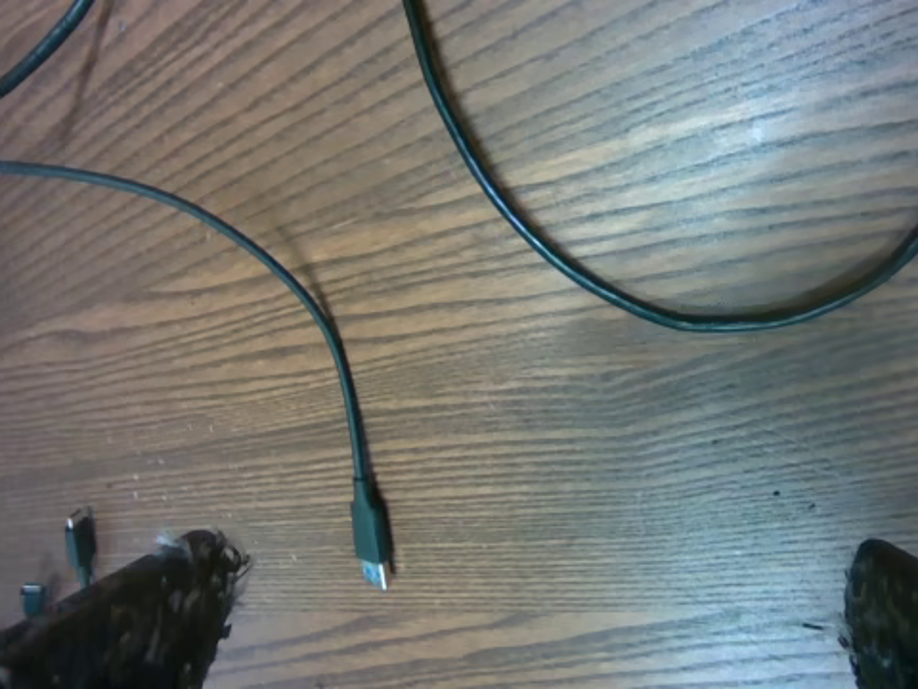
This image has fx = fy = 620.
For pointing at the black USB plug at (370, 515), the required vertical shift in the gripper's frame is down.
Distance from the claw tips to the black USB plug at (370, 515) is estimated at 17.9 centimeters.
